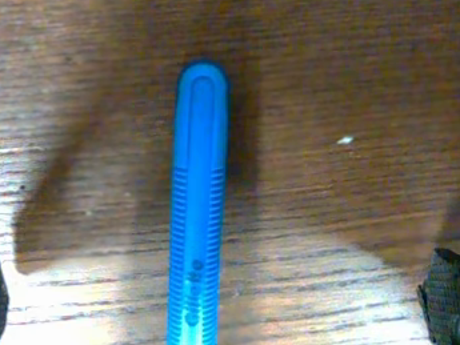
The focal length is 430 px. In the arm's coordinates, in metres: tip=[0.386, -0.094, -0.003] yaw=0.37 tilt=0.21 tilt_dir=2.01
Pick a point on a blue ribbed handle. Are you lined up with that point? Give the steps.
Blue ribbed handle: at (200, 201)
Where the gripper would land: (214, 275)
Offset right in the picture ~ -0.003 m
Offset up in the picture ~ 0.020 m
Picture right, in the arm's axes = (cos(yaw), sin(yaw)) = (cos(0.37), sin(0.37)) = (0.932, 0.362)
Picture up, in the arm's axes = (-sin(yaw), cos(yaw)) = (-0.362, 0.932)
Move = offset right * picture right + offset up * picture up = -0.003 * (0.932, 0.362) + 0.020 * (-0.362, 0.932) = (-0.010, 0.018) m
Goal = tip + move = (0.386, -0.094) + (-0.010, 0.018) = (0.376, -0.076) m
Length of the move = sqrt((-0.010)**2 + 0.018**2) = 0.021 m
Lined up (within 0.02 m)? 0.021 >= 0.02, so no
